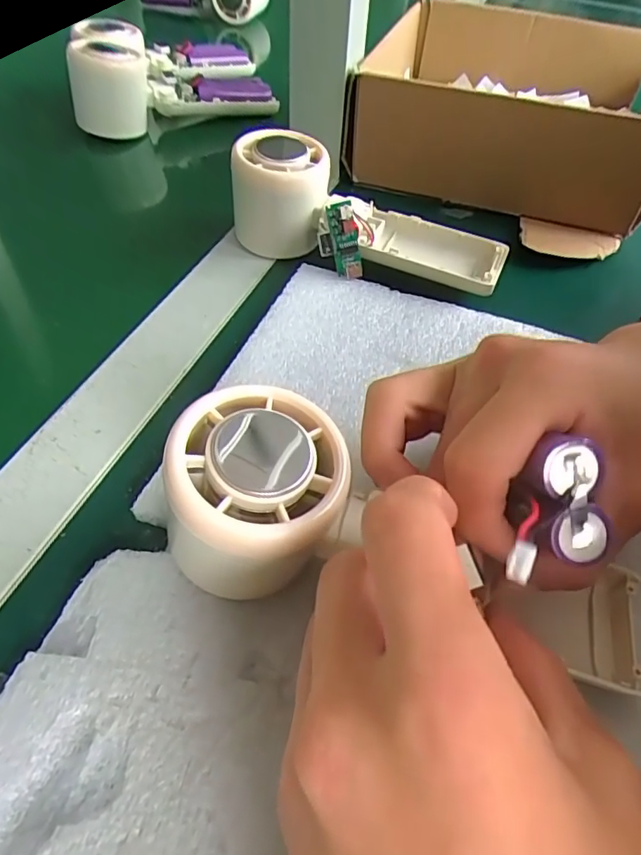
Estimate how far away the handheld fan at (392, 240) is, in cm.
30.5
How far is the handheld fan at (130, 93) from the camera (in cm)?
43.7
